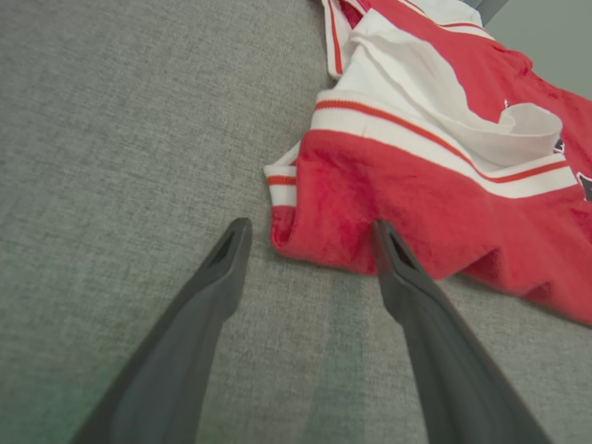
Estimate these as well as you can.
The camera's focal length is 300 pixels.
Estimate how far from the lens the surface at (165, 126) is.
about 10.5 cm

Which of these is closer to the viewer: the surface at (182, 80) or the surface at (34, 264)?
the surface at (34, 264)

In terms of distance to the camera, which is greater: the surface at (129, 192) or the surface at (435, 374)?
the surface at (129, 192)

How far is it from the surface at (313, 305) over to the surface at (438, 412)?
about 4.8 cm

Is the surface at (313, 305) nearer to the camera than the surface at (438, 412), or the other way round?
the surface at (438, 412)

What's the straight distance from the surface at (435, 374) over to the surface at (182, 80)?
about 12.6 cm

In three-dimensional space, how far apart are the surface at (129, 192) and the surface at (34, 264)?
about 3.1 cm

